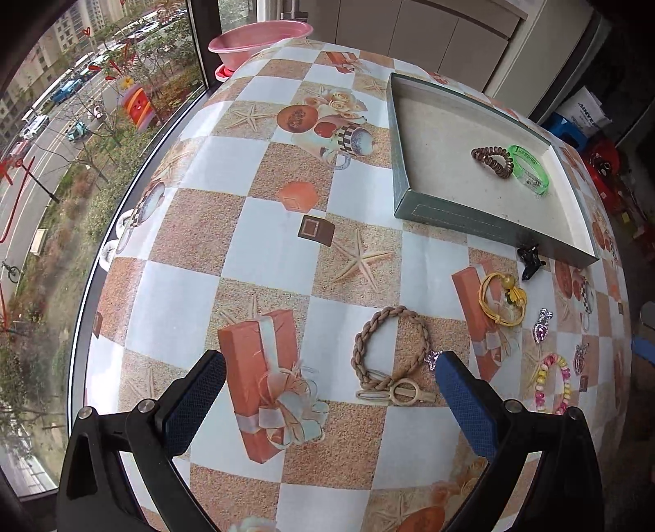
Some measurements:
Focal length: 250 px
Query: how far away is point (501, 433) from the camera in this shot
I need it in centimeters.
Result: 5 centimeters or so.
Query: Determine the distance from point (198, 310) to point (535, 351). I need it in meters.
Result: It comes to 0.28 meters.
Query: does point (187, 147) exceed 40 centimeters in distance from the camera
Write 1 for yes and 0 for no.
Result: 0
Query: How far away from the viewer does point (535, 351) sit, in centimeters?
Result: It's 17 centimeters away.
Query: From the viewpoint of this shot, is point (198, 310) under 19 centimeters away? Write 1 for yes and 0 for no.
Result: 1
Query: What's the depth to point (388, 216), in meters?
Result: 0.20 meters or so.
